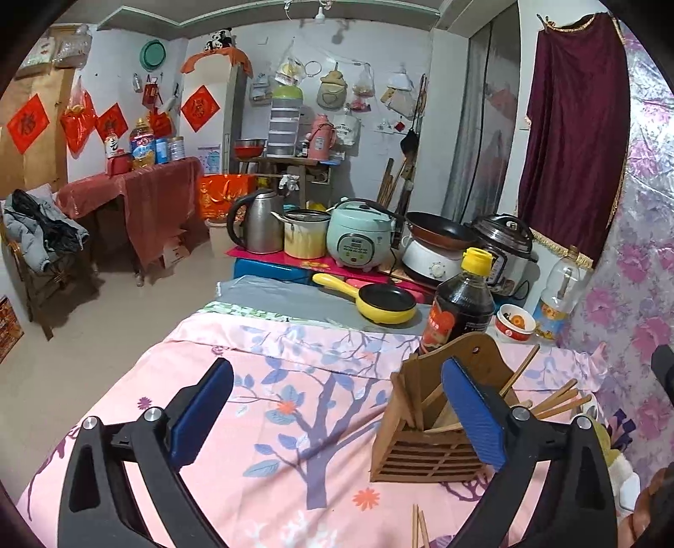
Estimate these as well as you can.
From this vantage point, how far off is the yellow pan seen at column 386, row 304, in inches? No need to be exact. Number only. 24
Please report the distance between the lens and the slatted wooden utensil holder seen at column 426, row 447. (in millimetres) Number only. 215
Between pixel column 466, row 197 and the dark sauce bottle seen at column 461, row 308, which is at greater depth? pixel column 466, row 197
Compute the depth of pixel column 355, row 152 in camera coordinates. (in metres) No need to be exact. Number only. 2.05
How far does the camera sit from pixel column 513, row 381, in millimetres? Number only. 233
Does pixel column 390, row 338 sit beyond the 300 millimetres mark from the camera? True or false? true
